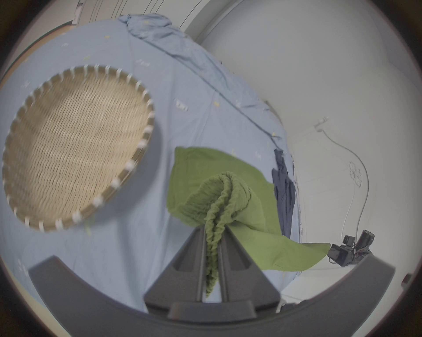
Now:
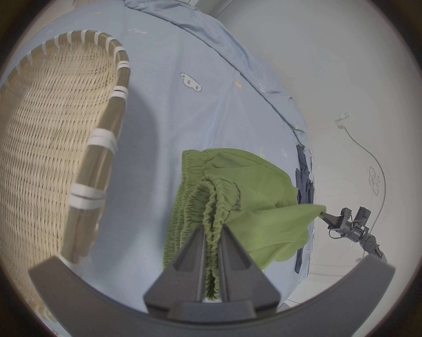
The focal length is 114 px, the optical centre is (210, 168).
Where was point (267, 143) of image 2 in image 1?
[239, 146]
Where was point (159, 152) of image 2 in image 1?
[162, 146]
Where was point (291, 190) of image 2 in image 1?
[266, 184]
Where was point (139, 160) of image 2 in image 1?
[150, 149]
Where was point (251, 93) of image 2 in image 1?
[228, 108]
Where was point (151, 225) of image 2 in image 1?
[155, 185]
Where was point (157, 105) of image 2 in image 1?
[160, 120]
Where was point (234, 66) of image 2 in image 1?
[214, 88]
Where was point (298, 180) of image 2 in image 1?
[275, 178]
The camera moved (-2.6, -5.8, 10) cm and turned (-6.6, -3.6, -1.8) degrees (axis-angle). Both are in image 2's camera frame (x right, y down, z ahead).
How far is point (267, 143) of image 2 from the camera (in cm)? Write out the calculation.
Match in image 1: (239, 146)
Lens distortion: too large to triangulate
Estimated depth ≈ 32.1 cm
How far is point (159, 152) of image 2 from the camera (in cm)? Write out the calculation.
Match in image 1: (162, 146)
Lens distortion: small
Corrected for the turn = (162, 146) rotated by (6.6, 3.6, 1.8) degrees = (170, 131)
Shift in y = 131 − 152 = -21 px
Pixels from centre = 131 − 168 = -37 px
Depth = (focal length × move down − pixels from centre × move ahead) / shift = (114 × (-5.8) − (-37) × 10) / (-21) = (-661.2 − (-370)) / (-21) = -291.2 / (-21) = 13.9 cm
